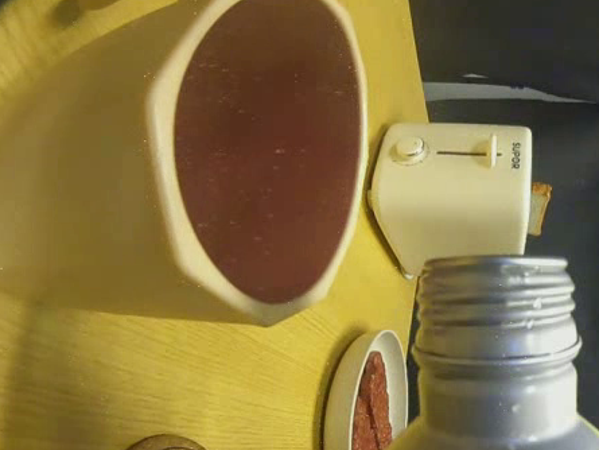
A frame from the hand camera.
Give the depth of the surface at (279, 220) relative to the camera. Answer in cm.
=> 12.8
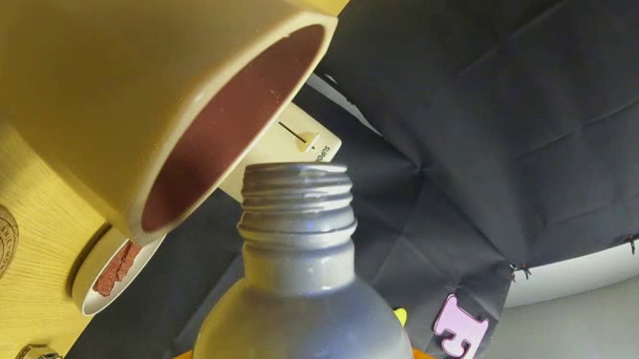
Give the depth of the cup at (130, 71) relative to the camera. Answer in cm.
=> 3.9
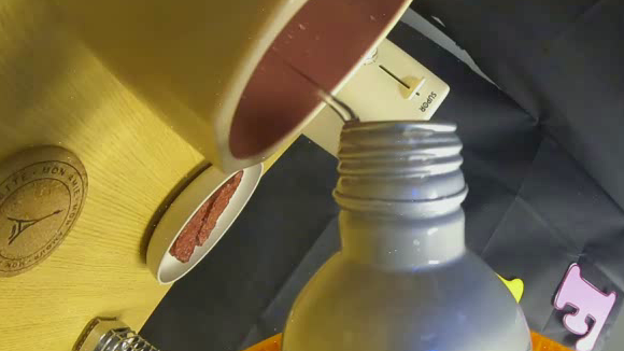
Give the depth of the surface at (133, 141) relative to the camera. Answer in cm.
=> 24.1
